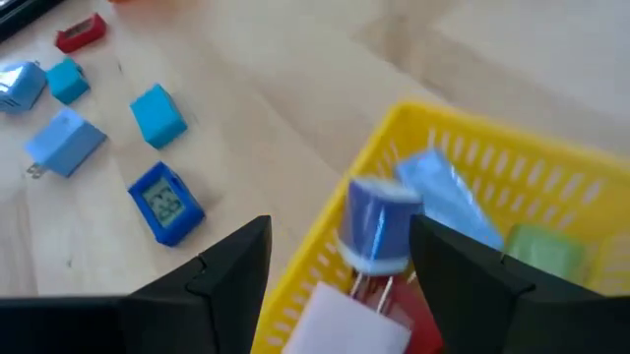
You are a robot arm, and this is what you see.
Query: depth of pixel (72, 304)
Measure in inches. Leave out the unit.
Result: 1.4
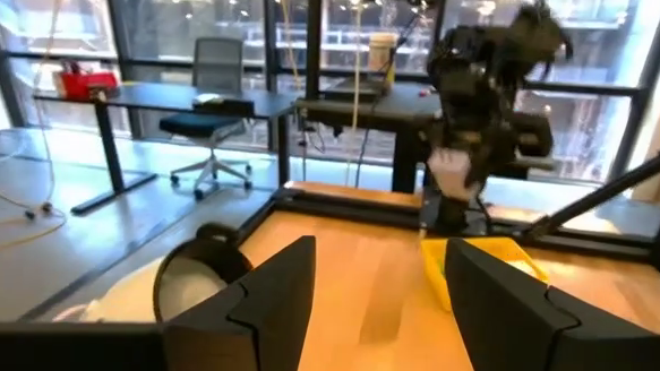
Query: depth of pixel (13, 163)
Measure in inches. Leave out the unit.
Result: 133.9
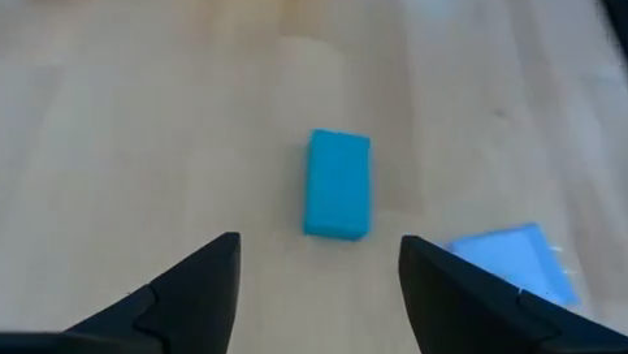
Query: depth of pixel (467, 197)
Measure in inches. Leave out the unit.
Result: 10.6
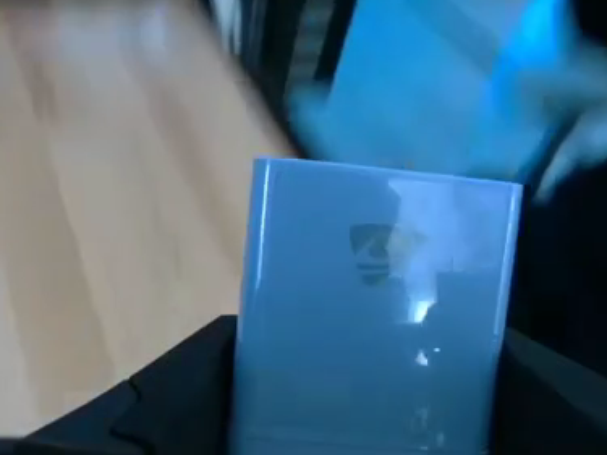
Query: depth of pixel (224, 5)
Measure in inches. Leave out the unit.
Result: 21.7
